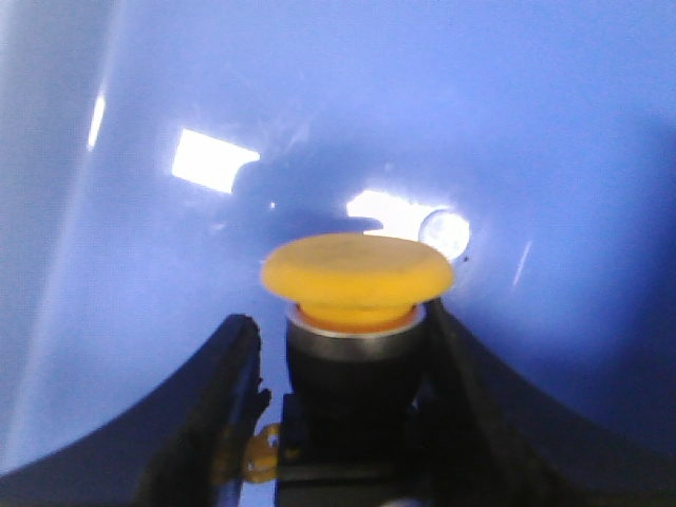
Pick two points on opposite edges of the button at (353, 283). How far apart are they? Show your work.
Actual size ≈ 4.2 cm
Edges: (263, 283), (451, 283)
Apparent size = 451 - 263 = 188 px
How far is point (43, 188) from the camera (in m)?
0.145
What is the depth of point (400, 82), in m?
0.156
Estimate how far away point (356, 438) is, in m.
0.105
